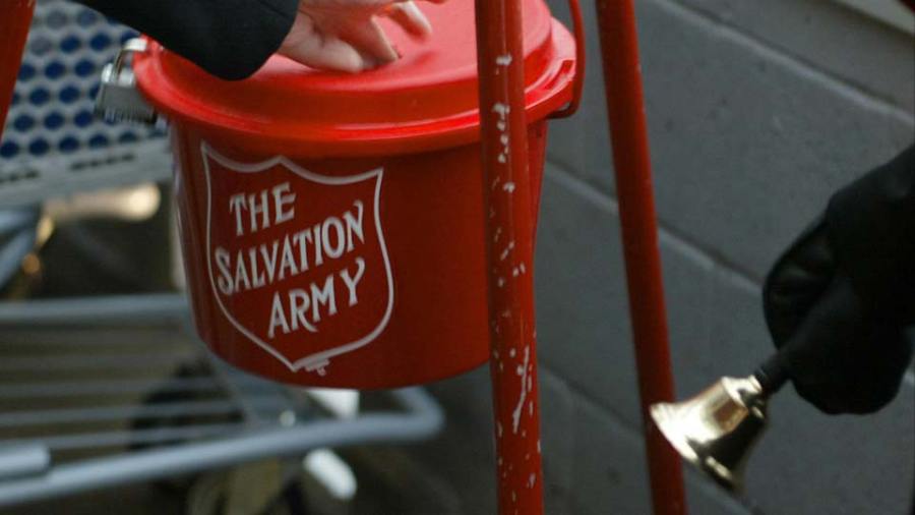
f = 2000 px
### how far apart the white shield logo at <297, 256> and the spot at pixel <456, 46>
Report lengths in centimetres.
Just about 17 cm.

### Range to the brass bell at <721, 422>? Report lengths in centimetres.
Roughly 113 cm.

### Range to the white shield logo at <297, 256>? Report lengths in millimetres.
About 1240 mm.

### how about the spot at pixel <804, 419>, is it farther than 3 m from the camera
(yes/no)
No

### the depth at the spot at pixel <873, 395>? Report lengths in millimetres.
Approximately 1100 mm.

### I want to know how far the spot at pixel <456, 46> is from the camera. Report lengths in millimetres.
Around 1260 mm.

